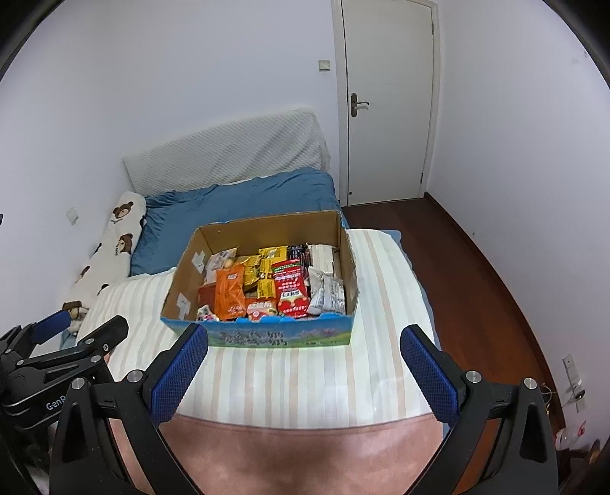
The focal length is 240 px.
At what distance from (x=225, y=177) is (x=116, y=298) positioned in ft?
4.189

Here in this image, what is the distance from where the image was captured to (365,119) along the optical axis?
1517mm

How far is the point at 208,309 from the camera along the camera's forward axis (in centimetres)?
44.0

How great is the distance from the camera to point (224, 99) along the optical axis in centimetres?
127.7

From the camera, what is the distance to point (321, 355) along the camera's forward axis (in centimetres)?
37.9

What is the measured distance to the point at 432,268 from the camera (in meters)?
1.474

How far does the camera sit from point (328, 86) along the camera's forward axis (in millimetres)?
1317

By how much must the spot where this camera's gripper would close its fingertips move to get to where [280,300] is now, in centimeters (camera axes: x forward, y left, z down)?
(28.4, 4.4, 5.2)

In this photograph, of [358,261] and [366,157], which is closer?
[358,261]

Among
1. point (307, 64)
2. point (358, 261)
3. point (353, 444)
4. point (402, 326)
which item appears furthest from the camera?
point (307, 64)

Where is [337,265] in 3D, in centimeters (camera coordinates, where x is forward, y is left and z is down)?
(50.3, -7.1, 3.2)

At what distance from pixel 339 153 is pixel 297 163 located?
0.357 metres

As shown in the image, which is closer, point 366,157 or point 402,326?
point 402,326

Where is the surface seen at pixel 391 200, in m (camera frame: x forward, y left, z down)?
(2.067, -0.809, -0.466)

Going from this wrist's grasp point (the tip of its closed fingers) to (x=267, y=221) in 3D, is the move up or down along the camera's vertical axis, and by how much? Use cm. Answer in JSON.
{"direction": "up", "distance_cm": 10.1}

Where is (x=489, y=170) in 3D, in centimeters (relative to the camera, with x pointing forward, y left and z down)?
(115.8, -124.4, -53.9)

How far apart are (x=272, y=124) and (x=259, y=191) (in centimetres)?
47.1

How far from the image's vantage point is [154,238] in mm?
1215

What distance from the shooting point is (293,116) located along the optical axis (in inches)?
54.79

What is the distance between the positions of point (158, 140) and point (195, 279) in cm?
147.2

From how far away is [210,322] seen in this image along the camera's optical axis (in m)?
0.332

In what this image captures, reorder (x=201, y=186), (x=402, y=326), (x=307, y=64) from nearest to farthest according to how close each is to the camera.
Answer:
(x=402, y=326)
(x=307, y=64)
(x=201, y=186)

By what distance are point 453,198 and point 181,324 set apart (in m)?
2.027

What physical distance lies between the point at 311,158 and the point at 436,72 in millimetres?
1256

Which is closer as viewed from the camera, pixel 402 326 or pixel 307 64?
pixel 402 326

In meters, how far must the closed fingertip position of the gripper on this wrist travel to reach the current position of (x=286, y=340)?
0.268

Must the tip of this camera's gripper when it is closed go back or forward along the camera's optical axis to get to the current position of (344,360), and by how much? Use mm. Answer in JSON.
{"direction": "forward", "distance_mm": 238}
